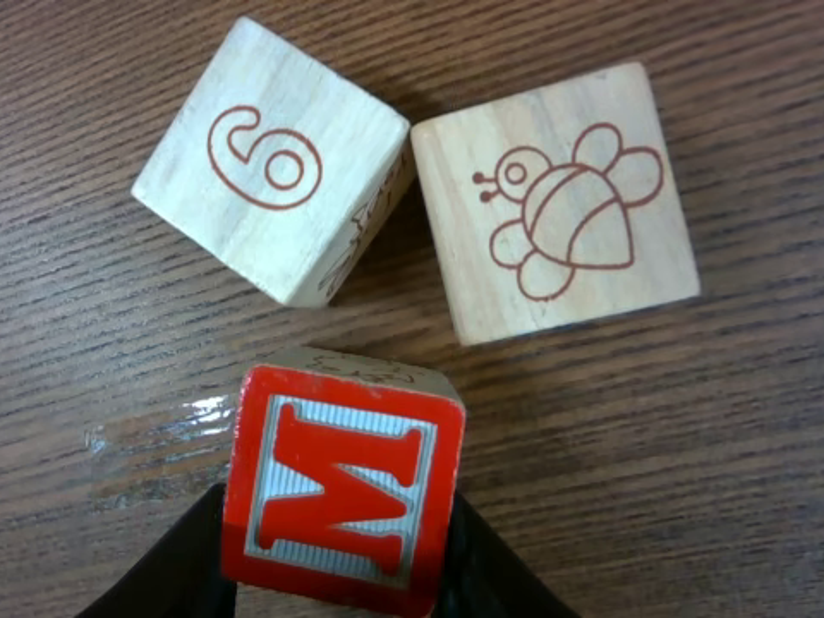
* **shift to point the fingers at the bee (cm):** 2.8 right; 5.4 up
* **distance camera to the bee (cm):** 7.0
